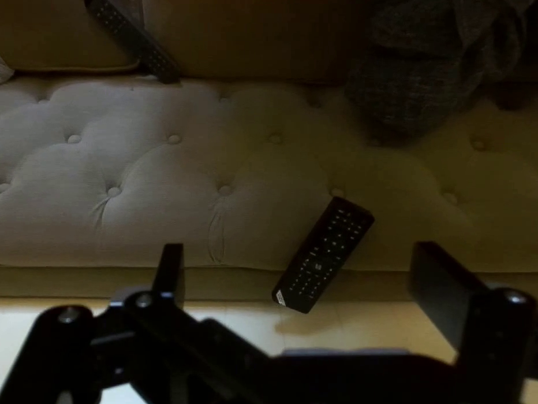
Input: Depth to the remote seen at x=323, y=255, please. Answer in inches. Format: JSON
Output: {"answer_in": 20.6}
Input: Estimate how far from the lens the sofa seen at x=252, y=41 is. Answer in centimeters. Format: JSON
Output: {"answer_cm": 70.0}
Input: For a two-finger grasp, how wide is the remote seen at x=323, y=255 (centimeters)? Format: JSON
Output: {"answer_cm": 5.8}
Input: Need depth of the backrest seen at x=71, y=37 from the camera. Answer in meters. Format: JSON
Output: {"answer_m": 0.708}
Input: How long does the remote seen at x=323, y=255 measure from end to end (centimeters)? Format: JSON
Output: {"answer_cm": 16.1}
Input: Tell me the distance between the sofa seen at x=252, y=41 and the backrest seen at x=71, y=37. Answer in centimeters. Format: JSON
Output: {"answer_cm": 30.2}
